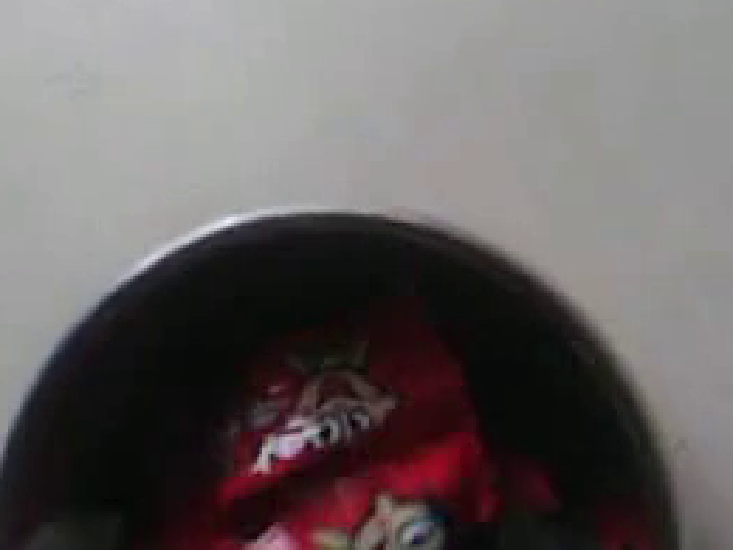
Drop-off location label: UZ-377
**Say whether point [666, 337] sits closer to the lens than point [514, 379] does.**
No.

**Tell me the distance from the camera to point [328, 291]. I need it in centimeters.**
I'd estimate 15.8 centimeters.

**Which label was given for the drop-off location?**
The drop-off location label is UZ-377.

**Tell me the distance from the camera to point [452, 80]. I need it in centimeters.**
Estimated at 21.9 centimeters.

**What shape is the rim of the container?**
Round, like a circle

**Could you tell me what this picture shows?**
It is a blurry view into a dark, open container holding shiny red packets with printed designs, set against a plain pale grey surface.

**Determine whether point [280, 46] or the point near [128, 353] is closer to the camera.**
The point near [128, 353], it seems.

